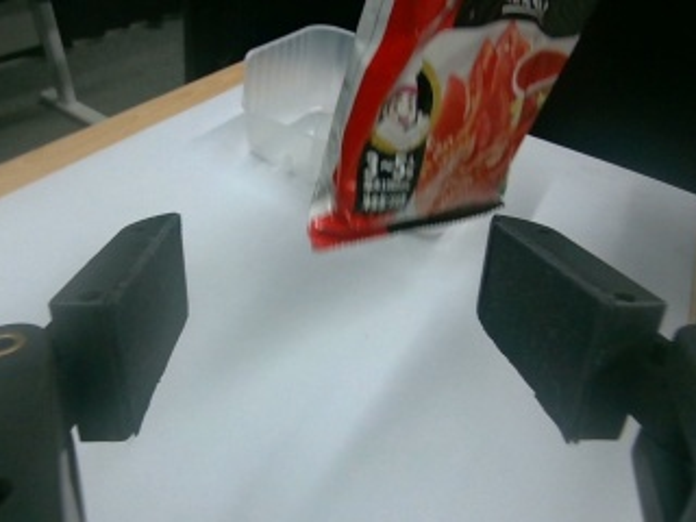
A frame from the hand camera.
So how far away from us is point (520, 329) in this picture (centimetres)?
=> 9.6 cm or so.
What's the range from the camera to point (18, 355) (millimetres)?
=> Roughly 61 mm.
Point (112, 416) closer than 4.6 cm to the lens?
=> no
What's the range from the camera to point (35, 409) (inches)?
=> The camera is 2.1 in from point (35, 409).
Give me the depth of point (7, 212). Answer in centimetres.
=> It's 36.0 cm away.
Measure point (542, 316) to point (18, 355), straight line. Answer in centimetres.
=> My estimate is 8.6 cm.
